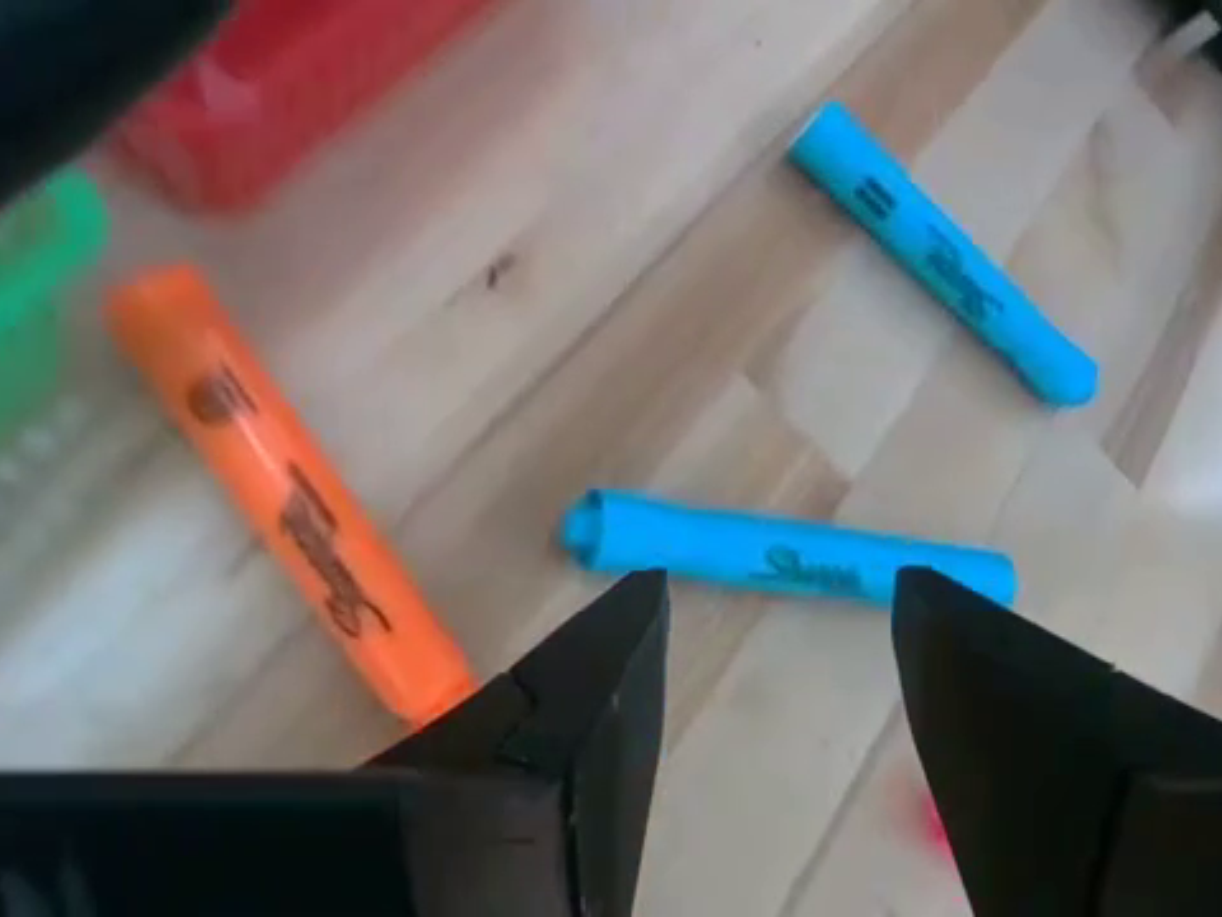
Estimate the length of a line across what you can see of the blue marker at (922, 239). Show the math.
Physical size: about 11.9 cm
Opposite edges: (809, 126), (1085, 402)
Size in pixels = sqrt((1085 - 809)^2 + (402 - 126)^2) = 390 px
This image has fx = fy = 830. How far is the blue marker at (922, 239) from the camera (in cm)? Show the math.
Distance from the camera = focal length * physical size / size in pixels = 830 * 11.9 / 390 = 25.3 cm
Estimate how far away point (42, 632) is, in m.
0.140
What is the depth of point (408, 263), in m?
0.184
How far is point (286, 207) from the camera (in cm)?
17.5
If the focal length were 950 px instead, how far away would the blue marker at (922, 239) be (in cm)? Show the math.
Distance from the camera = focal length * physical size / size in pixels = 950 * 11.9 / 390 = 29.0 cm
